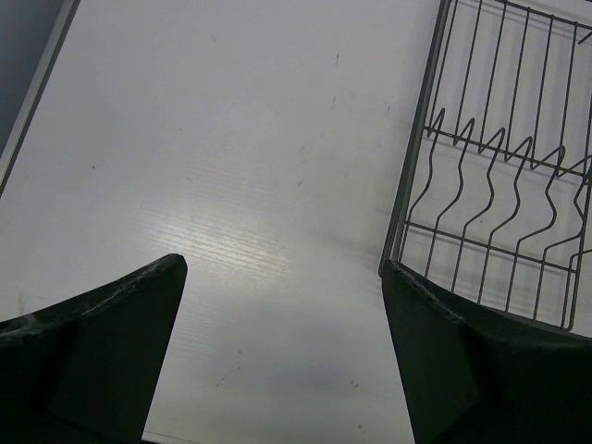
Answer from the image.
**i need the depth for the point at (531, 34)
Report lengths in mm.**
Around 444 millimeters.

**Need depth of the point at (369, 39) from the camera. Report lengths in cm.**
42.2 centimeters from the camera.

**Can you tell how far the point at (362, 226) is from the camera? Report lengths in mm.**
Maybe 385 millimeters.

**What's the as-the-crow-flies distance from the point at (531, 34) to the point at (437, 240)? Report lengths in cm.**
Around 29.2 centimeters, point to point.

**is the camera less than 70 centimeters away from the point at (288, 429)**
Yes.

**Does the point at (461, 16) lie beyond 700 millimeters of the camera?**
No.

